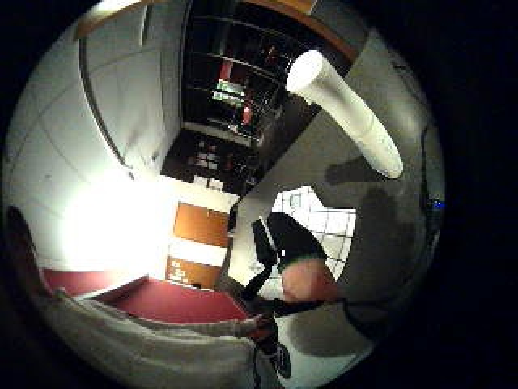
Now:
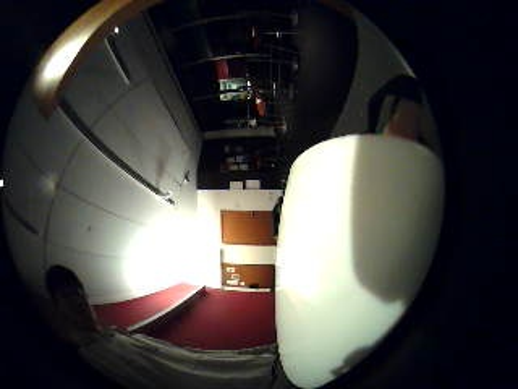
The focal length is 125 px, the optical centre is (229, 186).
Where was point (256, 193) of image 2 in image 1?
[217, 194]
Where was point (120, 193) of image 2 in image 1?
[87, 149]
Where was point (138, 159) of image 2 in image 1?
[116, 121]
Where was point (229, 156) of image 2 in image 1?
[201, 151]
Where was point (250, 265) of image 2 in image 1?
[196, 263]
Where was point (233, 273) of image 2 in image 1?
[178, 268]
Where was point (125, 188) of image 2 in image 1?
[93, 146]
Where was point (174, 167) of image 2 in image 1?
[145, 143]
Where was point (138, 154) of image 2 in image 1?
[118, 117]
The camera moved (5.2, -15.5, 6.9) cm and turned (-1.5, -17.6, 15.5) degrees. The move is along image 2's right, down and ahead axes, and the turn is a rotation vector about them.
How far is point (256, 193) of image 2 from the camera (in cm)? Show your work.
Match in image 1: (217, 194)
Lens distortion: small
Without the rotation = (217, 194) rotated by (1.5, 17.6, -15.5) degrees = (258, 189)
Disparity in y = 189 − 193 = -4 px, too small to triangulate
Estimated depth ≈ 417.5 cm
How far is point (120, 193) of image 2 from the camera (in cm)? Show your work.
Match in image 1: (87, 149)
Lens distortion: too large to triangulate
Estimated depth ≈ 152.7 cm
